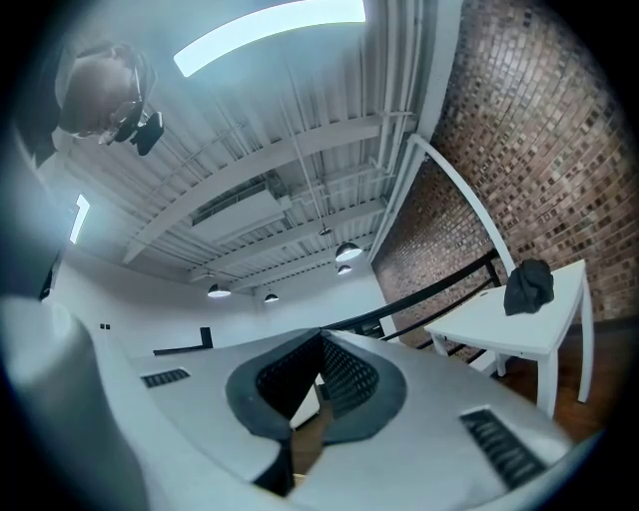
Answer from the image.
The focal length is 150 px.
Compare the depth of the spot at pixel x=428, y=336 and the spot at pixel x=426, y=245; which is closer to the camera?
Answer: the spot at pixel x=426, y=245
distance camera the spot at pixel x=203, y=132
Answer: roughly 1.13 meters
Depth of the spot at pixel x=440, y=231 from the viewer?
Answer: roughly 1.86 meters
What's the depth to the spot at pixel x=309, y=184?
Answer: roughly 1.87 meters
